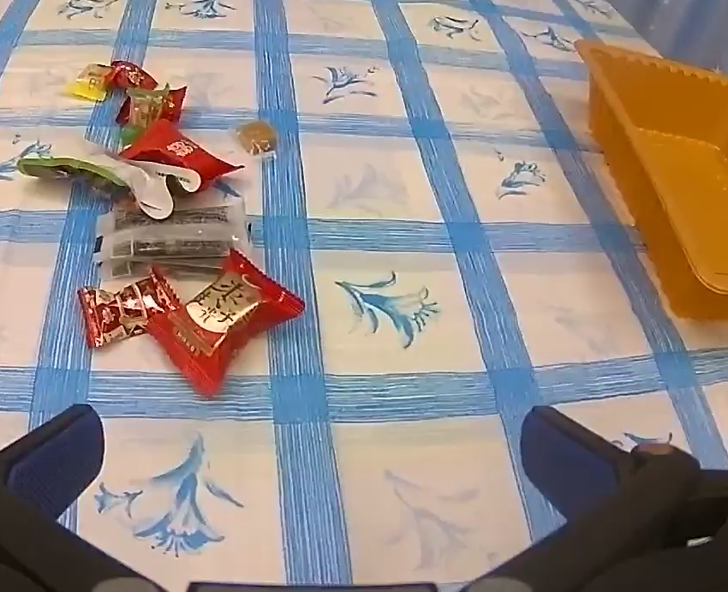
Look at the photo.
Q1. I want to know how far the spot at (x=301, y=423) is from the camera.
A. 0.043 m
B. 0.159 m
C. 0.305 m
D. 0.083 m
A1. C.

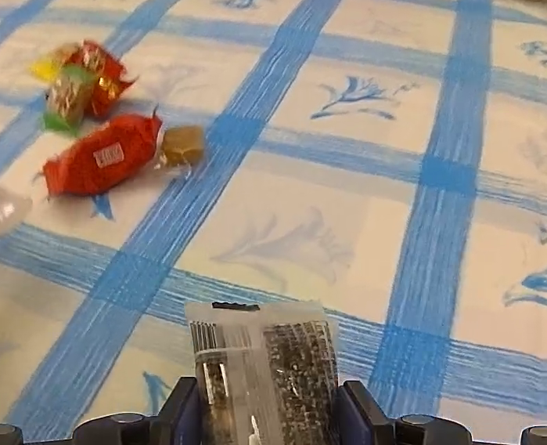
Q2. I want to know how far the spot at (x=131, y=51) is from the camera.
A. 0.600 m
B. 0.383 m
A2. B.

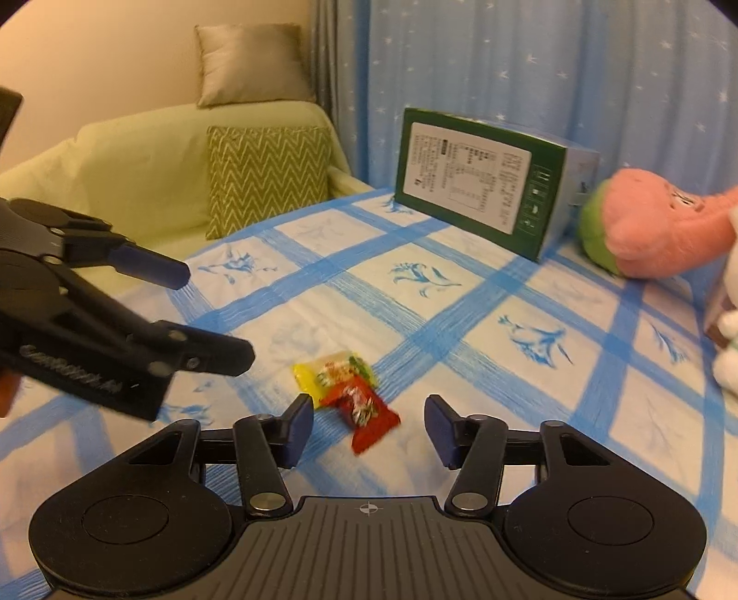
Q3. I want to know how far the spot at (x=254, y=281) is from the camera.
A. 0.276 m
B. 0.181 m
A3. A.

